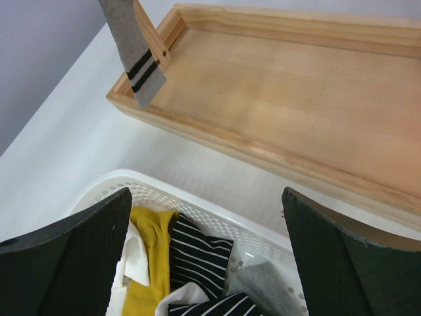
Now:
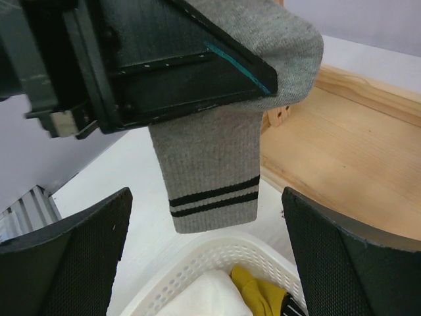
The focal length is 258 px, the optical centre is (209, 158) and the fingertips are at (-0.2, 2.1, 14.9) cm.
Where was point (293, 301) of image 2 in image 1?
[183, 217]
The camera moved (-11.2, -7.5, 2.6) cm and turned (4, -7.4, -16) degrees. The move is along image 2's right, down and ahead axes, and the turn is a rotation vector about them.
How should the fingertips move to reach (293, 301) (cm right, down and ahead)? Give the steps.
Same point in image 1: (183, 217)
Lens distortion: small
With the camera's turn undone = (183, 217) rotated by (-4, 7.4, 16) degrees = (198, 230)
Disparity in x = 198 − 293 = -95 px
Pixels from centre = 198 − 209 = -11 px
Depth = (focal length × move right − pixels from centre × move ahead) / disparity = (258 × (-11.2) − (-11) × 2.6) / (-95) = (-2889.6 − (-28.6)) / (-95) = -2861 / (-95) = 30.1 cm
Right of the camera ≈ 10.0 cm
Down from the camera ≈ 16.9 cm
Offset = (right, down, depth) − fingertips = (10.0, 16.9, 30.1) − (-0.2, 2.1, 14.9) = (10.2, 14.8, 15.2) cm
Between the fingers? no
